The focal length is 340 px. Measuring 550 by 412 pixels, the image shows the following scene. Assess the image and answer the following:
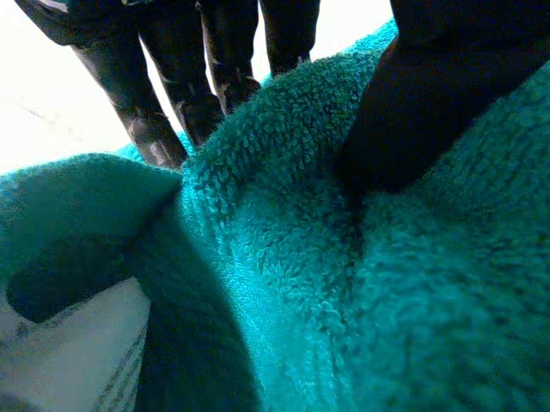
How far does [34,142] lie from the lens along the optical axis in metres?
0.38

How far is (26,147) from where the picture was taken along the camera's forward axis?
1.194 ft

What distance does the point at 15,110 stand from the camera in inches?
16.37

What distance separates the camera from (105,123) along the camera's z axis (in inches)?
18.05

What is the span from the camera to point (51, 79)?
1.416ft

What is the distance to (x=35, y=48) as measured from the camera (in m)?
0.42
